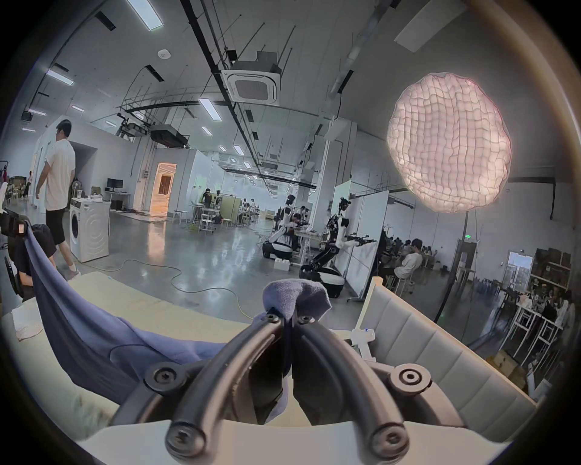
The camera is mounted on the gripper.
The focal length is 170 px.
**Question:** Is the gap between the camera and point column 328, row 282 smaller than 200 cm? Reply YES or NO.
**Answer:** NO.

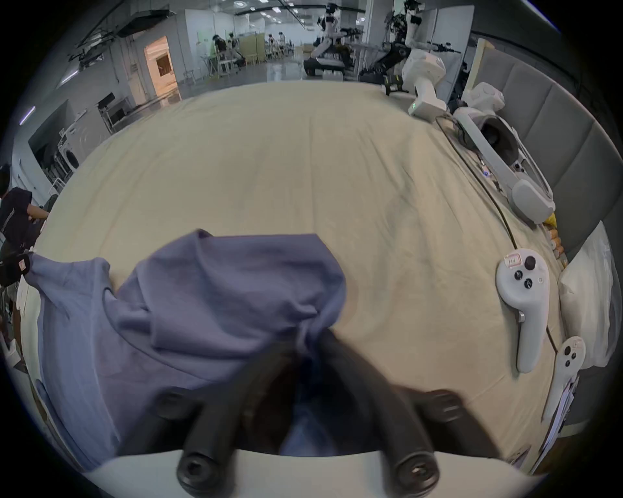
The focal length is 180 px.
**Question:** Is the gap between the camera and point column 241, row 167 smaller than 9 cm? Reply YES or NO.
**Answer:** NO.

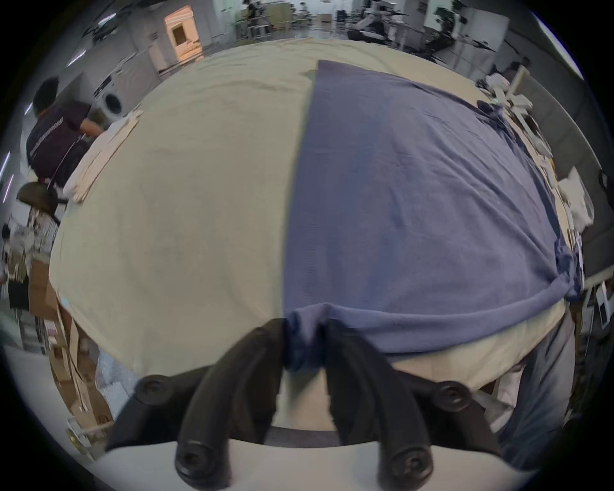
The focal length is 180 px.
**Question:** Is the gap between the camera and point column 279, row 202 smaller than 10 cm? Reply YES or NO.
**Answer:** NO.

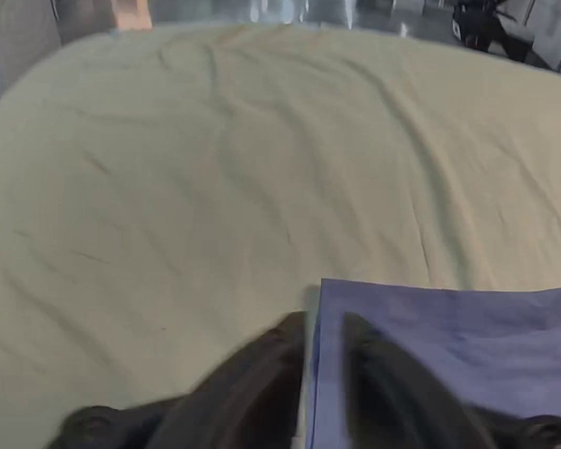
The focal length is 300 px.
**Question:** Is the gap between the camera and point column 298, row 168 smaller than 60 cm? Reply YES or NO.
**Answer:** YES.

